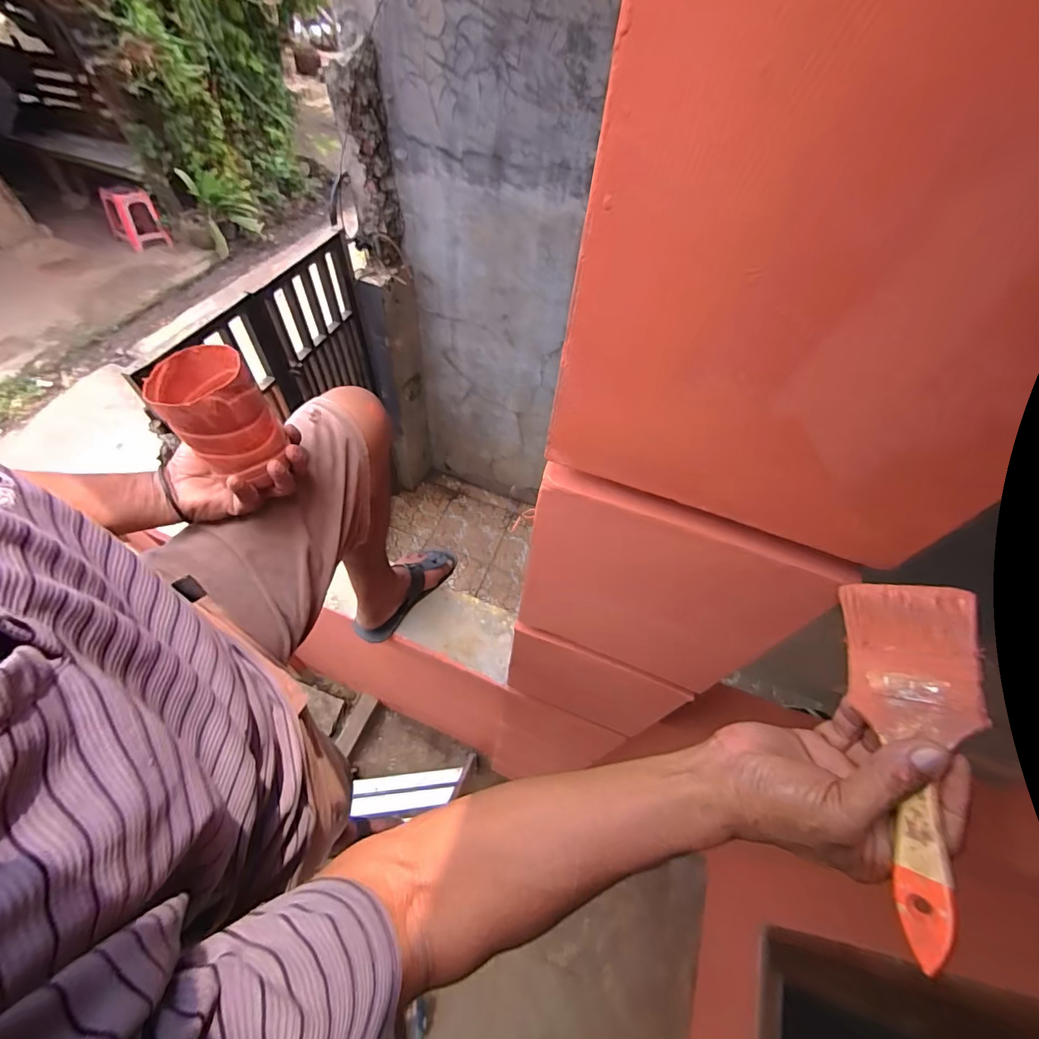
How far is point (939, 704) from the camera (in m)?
0.26
